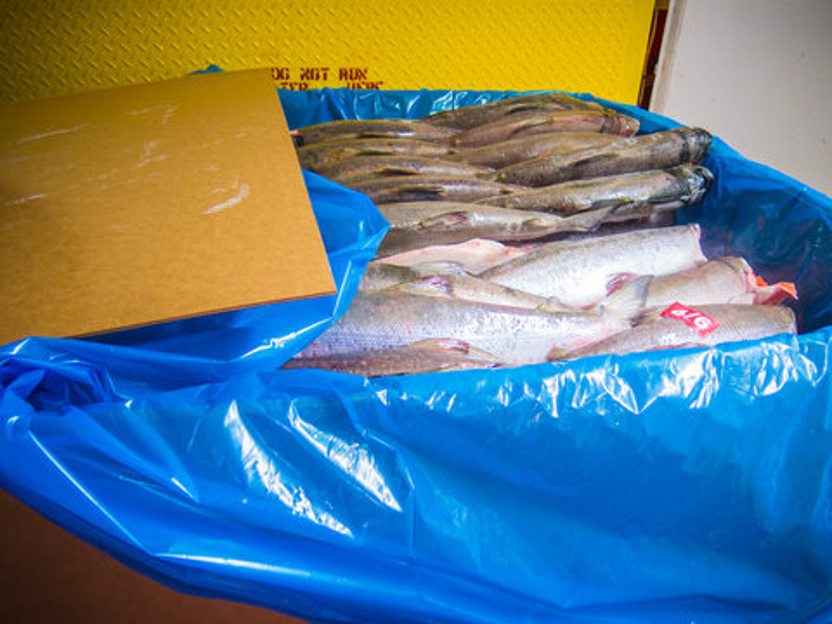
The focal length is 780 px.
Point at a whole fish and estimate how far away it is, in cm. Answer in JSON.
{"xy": [472, 326], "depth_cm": 106.1}
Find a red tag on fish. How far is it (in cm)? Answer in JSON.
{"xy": [692, 318], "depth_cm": 106.7}
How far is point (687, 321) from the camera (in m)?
1.062
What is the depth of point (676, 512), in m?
0.895
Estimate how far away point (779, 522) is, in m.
0.894
